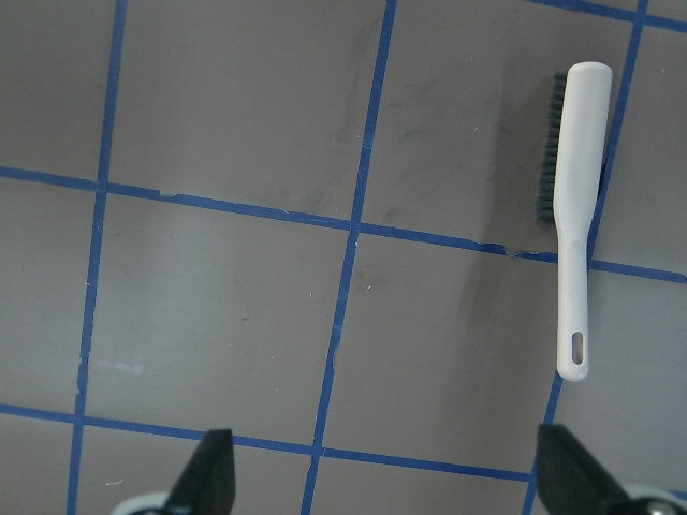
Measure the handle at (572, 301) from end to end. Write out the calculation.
True span ~ 12.1 cm
Edges: (572, 241), (572, 380)
Span in the image = 380 - 241 = 139 px
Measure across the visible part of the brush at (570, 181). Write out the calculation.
True span ~ 25.7 cm
Edges: (557, 356), (580, 63)
Span in the image = sqrt((580 - 557)**2 + (356 - 63)**2) = 294 px
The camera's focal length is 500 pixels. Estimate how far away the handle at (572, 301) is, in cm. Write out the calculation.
Distance from the camera = focal length * true span / span in the image = 500 * 12.1 / 139 = 43.5 cm
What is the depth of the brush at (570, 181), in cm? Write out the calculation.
Distance from the camera = focal length * true span / span in the image = 500 * 25.7 / 294 = 43.7 cm
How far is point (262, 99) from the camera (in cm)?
46.7
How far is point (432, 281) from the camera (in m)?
0.499
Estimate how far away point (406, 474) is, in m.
0.529
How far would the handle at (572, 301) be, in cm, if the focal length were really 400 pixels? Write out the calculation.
Distance from the camera = focal length * true span / span in the image = 400 * 12.1 / 139 = 34.8 cm
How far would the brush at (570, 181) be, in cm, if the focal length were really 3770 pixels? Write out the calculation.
Distance from the camera = focal length * true span / span in the image = 3770 * 25.7 / 294 = 329.6 cm
